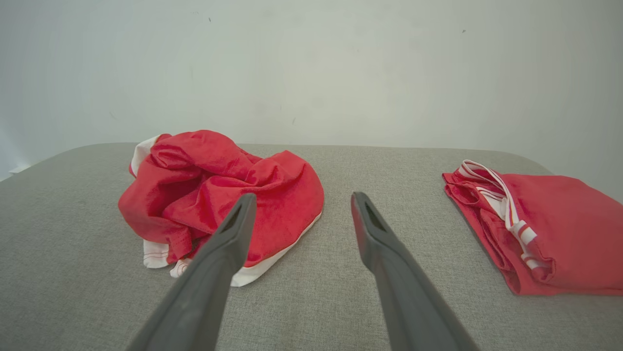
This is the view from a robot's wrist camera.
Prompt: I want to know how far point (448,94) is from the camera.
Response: About 21.9 inches.

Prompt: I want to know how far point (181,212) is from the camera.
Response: About 8.7 inches.

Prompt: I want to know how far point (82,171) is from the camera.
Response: About 16.3 inches.

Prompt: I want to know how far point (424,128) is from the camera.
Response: About 23.8 inches.

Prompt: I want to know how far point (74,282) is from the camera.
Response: About 8.9 inches.

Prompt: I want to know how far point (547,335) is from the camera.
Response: About 6.7 inches.

